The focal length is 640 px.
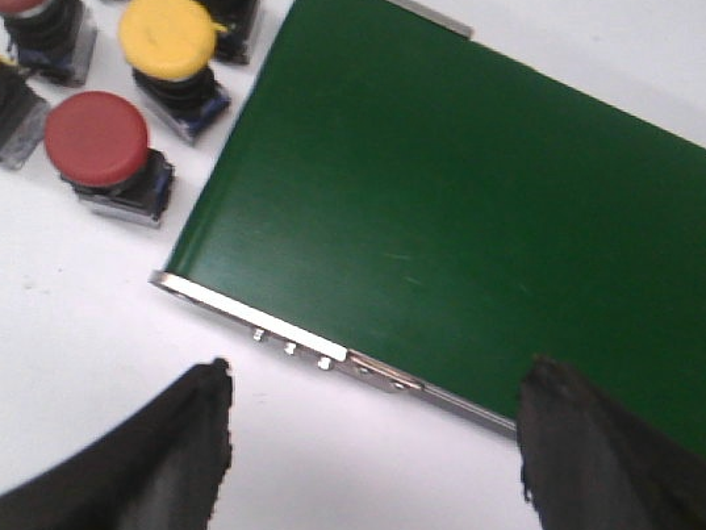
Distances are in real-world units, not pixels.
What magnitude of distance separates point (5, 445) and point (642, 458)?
0.29m

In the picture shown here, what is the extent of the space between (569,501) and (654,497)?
26mm

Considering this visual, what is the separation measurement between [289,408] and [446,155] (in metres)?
0.14

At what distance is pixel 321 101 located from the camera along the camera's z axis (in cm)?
27.2

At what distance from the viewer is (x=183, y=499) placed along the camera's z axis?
0.317 ft

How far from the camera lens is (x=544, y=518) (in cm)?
10.9

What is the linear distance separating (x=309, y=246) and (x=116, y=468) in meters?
0.18

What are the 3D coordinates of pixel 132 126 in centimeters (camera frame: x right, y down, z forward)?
(-8.5, -5.3, 25.3)

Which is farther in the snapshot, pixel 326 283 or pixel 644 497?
pixel 326 283

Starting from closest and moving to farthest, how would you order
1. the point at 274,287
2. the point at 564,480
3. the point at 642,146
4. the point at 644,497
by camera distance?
the point at 644,497 < the point at 564,480 < the point at 274,287 < the point at 642,146

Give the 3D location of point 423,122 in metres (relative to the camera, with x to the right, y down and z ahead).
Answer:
(0.031, -0.061, 0.277)

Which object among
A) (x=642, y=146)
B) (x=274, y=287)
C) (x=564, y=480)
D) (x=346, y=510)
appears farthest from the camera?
(x=346, y=510)

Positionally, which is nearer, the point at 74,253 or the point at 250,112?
the point at 250,112

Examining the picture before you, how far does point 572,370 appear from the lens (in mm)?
111

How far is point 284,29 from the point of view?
280mm

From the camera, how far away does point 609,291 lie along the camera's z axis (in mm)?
273

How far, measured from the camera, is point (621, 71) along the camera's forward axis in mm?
375

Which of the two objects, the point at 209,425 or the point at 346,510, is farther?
the point at 346,510

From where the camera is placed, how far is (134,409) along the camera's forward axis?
12.02 inches

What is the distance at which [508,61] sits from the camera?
0.29 meters

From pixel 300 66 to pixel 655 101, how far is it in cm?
22.4

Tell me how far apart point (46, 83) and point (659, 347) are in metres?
0.32

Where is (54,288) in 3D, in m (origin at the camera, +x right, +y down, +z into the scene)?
(-0.140, 0.011, 0.311)
